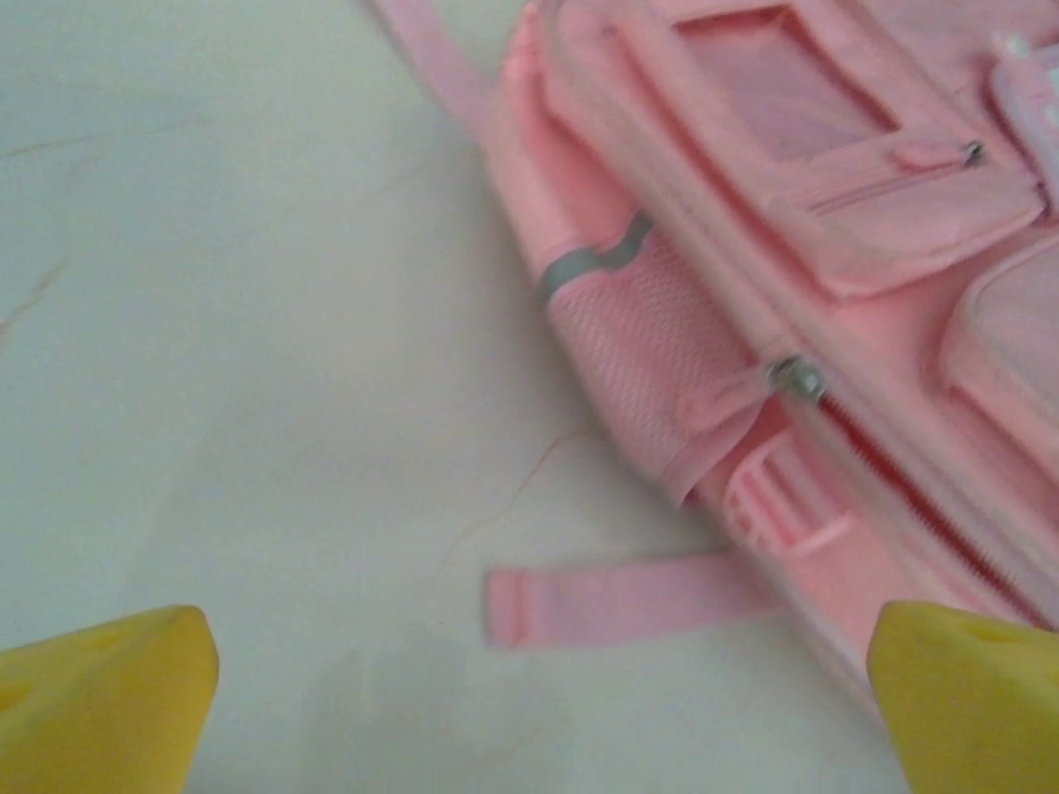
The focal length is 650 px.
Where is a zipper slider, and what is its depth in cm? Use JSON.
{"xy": [791, 376], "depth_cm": 18.9}
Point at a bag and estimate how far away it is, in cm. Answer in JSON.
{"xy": [781, 207], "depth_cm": 21.1}
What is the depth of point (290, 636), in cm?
21.8
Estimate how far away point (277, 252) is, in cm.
27.1
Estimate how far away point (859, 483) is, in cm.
18.6
